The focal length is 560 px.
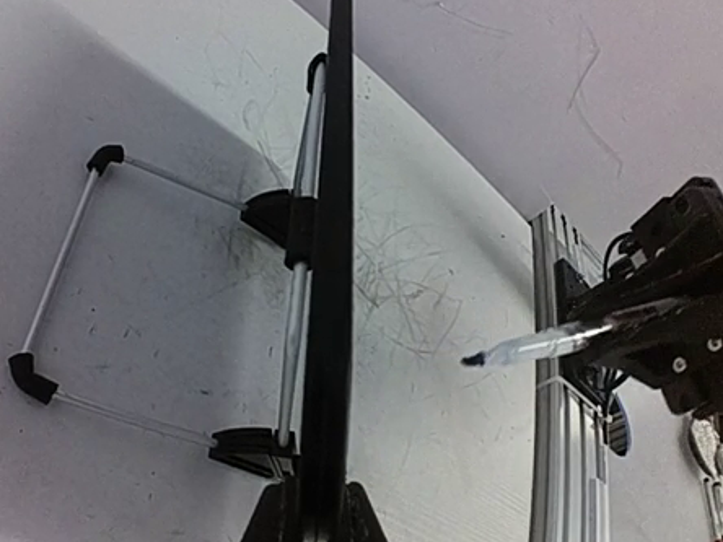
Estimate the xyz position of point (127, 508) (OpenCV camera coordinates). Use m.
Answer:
(-0.100, 0.106, 0.214)

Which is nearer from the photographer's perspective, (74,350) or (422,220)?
(74,350)

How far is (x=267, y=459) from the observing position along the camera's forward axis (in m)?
0.26

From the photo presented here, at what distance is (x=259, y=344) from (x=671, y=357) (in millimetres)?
216

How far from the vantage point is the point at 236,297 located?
32.0cm

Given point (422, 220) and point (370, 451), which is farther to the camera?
point (422, 220)

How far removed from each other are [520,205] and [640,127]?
0.644ft

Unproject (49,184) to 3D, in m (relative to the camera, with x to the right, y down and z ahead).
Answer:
(-0.168, -0.044, 0.265)

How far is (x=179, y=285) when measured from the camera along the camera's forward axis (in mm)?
295

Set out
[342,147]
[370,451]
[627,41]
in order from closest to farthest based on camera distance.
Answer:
[342,147]
[370,451]
[627,41]

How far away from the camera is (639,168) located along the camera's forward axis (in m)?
0.66

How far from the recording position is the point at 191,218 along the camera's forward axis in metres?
0.33

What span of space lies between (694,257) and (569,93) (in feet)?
1.59

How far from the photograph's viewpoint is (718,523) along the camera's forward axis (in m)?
0.65

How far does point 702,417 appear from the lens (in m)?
0.23

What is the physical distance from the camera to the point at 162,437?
0.24m

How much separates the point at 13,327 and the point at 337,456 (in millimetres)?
211

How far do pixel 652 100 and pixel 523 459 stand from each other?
462 millimetres

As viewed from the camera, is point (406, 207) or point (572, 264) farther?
point (572, 264)

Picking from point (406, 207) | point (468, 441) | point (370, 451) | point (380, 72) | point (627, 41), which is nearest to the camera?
point (370, 451)

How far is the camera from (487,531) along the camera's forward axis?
0.36 metres

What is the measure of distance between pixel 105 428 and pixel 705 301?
262mm

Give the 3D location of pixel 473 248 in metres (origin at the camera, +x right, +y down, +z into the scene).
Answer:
(0.114, -0.022, 0.559)
